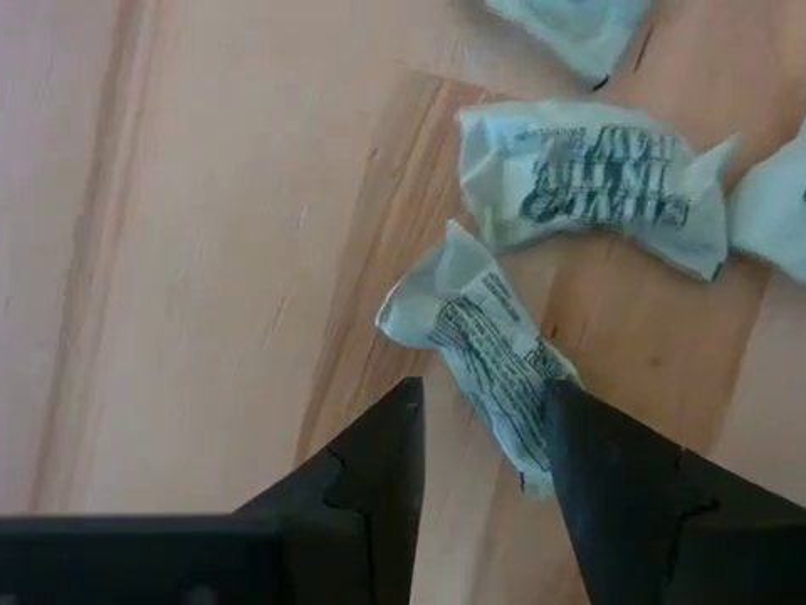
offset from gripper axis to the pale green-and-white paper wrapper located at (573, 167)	0.016 m to the right / 0.045 m up.
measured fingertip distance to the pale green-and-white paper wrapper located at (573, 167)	0.049 m.
